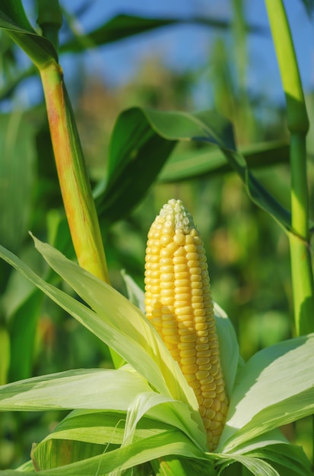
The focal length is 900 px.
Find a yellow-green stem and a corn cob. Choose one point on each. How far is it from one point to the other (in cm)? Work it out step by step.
Yellow-green stem: at (72, 174), depth ≈ 61.5 cm
Corn cob: at (186, 309), depth ≈ 64.0 cm
Gap across the image ≈ 12.3 cm
Depth gap = 64.0 − 61.5 = 2.5 cm
Distance = √(gap across the image² + depth gap²) = √(12.3² + 2.5²) = 12.6 cm
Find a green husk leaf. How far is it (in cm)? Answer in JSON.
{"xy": [124, 328], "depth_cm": 62.5}
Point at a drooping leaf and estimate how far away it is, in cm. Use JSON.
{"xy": [149, 163], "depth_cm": 90.9}
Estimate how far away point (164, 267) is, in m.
0.646
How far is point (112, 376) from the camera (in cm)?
62.3
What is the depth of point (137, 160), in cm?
90.0
